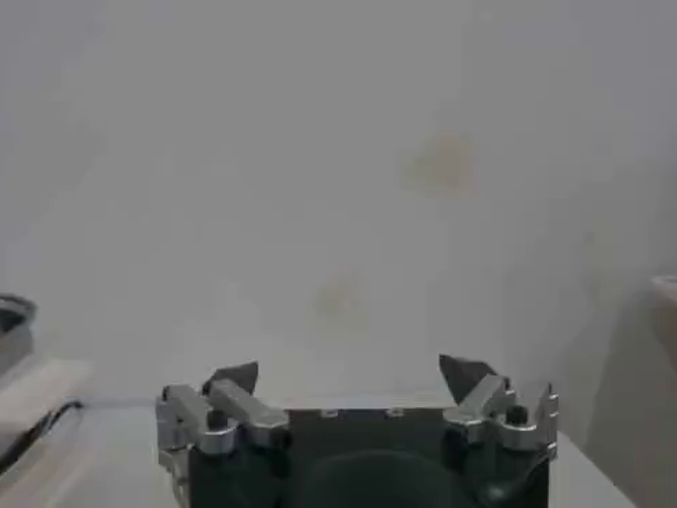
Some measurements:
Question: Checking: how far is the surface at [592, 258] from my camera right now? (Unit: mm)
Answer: It's 634 mm away.

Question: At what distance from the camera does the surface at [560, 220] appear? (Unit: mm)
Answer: Looks like 621 mm.

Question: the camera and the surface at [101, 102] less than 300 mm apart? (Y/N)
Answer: N

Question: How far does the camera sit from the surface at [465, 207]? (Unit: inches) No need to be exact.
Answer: Estimated at 24 in.

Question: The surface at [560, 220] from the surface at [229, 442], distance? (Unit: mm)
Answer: They're about 612 mm apart.

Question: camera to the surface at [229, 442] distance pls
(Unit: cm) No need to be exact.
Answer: Approximately 12 cm.

